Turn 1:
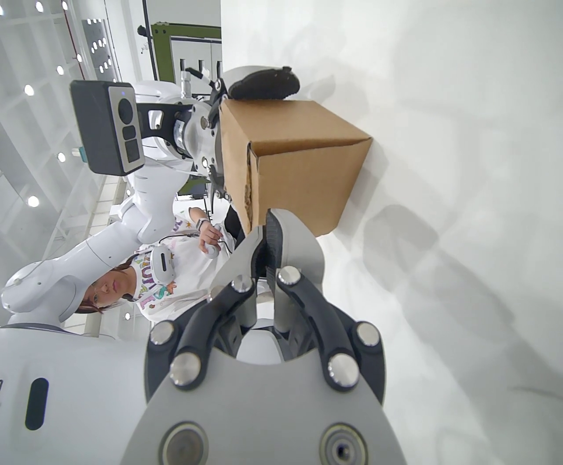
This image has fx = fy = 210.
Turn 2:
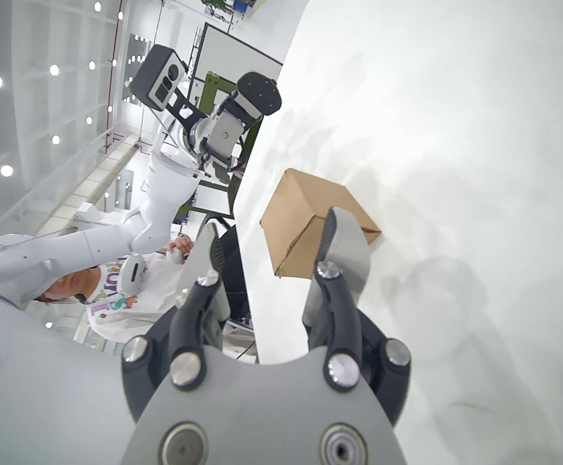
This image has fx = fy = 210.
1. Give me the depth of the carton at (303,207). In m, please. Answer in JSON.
{"value_m": 0.186}
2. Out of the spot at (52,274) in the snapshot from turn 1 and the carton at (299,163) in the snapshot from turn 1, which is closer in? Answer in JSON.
{"value": "carton at (299,163) in the snapshot from turn 1"}
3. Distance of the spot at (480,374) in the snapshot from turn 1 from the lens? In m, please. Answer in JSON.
{"value_m": 0.084}
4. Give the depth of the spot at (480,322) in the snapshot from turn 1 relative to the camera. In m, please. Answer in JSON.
{"value_m": 0.083}
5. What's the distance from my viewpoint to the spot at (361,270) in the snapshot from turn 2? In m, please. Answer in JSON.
{"value_m": 0.089}
